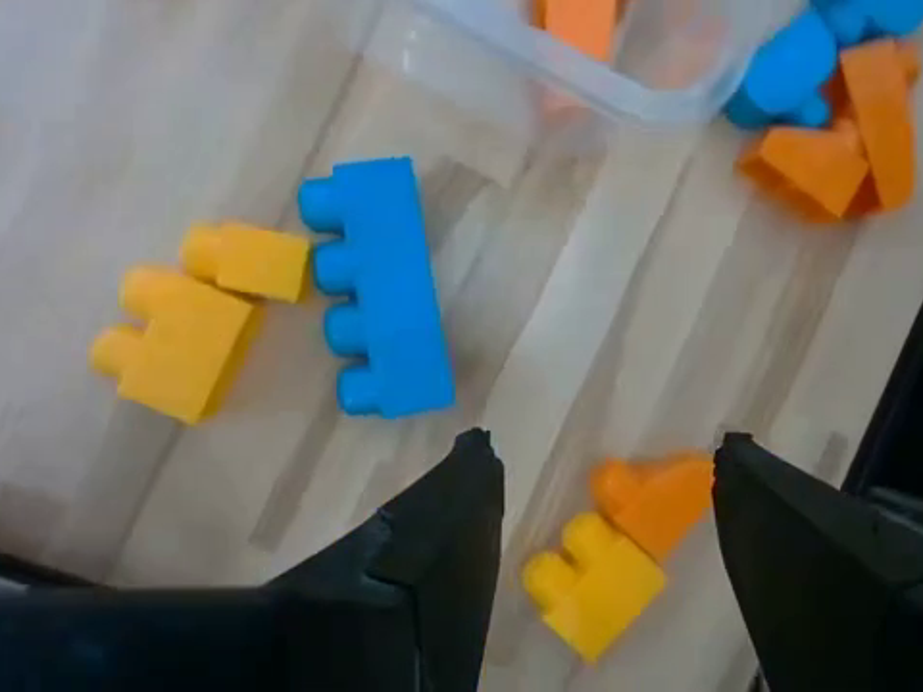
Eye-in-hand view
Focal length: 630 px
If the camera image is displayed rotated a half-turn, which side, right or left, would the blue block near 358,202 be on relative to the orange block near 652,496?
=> Right
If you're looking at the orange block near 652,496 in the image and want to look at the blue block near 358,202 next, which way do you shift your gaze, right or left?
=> Left
